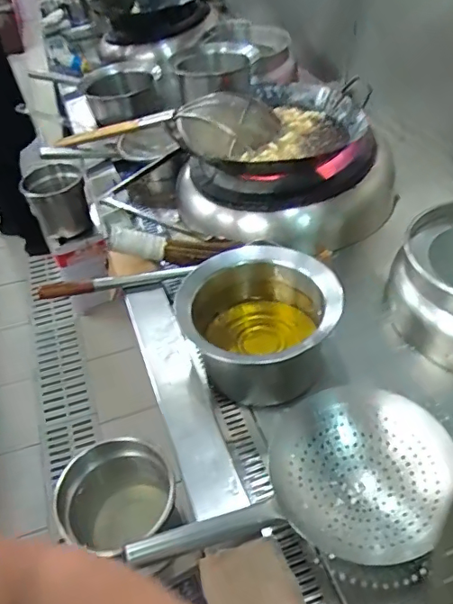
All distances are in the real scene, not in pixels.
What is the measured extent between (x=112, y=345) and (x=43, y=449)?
0.463m

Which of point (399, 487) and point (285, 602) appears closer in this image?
point (285, 602)

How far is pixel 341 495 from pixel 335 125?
857mm

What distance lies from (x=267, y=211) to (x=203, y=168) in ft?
0.665

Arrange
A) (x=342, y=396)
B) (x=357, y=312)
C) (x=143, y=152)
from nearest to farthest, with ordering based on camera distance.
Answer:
(x=342, y=396) < (x=357, y=312) < (x=143, y=152)

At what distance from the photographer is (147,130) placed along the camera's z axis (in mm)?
1314

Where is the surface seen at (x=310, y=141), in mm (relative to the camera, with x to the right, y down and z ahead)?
(195, -373, 1197)

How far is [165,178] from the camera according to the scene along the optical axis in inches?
54.66

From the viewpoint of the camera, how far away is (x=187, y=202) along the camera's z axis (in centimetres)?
127.3

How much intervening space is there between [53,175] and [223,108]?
840mm

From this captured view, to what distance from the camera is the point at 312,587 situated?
2.198 ft

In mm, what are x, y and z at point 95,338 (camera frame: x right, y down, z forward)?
(-503, 141, 1939)

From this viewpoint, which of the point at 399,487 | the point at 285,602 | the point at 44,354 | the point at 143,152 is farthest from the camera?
the point at 44,354

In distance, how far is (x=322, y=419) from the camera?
2.551ft

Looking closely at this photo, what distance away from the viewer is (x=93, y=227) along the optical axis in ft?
6.556

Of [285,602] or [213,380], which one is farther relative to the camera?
[213,380]

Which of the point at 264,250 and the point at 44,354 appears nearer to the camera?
the point at 264,250

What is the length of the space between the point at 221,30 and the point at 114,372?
4.400 ft

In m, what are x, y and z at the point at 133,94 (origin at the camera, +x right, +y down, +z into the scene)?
(-0.280, -0.626, 1.543)

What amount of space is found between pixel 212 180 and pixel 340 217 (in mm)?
303

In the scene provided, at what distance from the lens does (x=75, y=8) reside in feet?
6.986

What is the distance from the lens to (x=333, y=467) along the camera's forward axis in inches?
29.74

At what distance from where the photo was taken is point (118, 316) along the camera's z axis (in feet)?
6.502
